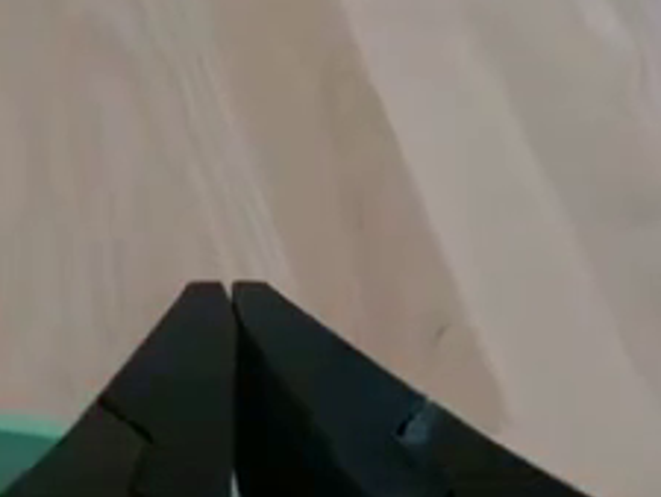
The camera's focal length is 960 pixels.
Using depth, how far is pixel (533,19) from pixel (618,45)? Roughly is fine.
Answer:
approximately 3 cm
is pixel (298,242) closer than 60 cm to the camera
Answer:
yes
If you measured straight from pixel (495,489) to pixel (289,245) with a ruler, what would you get? Roughly is fine.
Answer:
approximately 20 cm
Compute the depth of pixel (618,45) in camera coordinates. Roughly is fine.
Answer:
approximately 36 cm
I need to know which of pixel (533,19) and pixel (289,245) is farther from the camera.
Answer:
pixel (533,19)
Estimate how far from the lens pixel (495,489) is. Roughly is fine.
Answer:
approximately 7 cm
Which one is deeper in the image, pixel (180,251) or pixel (362,442)?
Answer:
pixel (180,251)
